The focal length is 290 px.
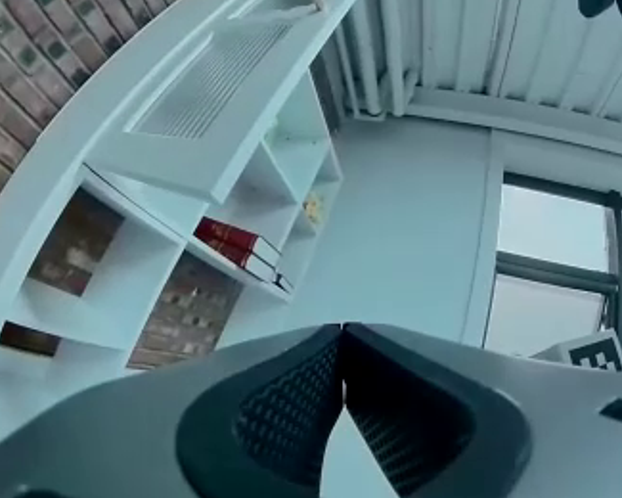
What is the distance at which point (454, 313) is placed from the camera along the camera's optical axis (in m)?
1.304

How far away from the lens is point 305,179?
108.2cm

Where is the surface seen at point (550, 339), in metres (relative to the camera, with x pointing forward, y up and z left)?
(1.440, -0.616, -1.408)

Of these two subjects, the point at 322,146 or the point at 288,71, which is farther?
the point at 322,146

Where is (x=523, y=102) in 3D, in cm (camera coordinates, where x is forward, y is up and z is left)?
(146.0, 91.6, -141.3)

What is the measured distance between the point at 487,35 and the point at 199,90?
5.792 feet

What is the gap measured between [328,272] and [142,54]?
1.257 metres

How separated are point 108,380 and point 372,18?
1.867m

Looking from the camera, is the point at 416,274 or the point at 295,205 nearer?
the point at 295,205

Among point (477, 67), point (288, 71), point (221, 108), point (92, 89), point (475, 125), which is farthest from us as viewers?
point (475, 125)

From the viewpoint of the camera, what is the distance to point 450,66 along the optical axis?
59.03 inches

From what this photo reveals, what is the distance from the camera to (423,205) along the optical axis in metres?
1.536

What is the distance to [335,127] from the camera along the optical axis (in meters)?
1.863

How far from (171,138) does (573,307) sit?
2189 mm

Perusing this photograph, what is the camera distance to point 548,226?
1623 millimetres

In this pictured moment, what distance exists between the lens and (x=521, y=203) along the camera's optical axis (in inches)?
67.83

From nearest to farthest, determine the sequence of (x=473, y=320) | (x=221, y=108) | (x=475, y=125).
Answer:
(x=221, y=108) < (x=473, y=320) < (x=475, y=125)

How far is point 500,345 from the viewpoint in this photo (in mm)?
1514

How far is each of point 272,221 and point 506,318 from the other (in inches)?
59.11

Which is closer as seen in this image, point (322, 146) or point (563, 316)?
point (322, 146)

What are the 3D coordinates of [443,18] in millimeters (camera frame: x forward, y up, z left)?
(1218, 1295, -756)

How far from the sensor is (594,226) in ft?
4.961

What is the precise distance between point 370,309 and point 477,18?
5.582 feet
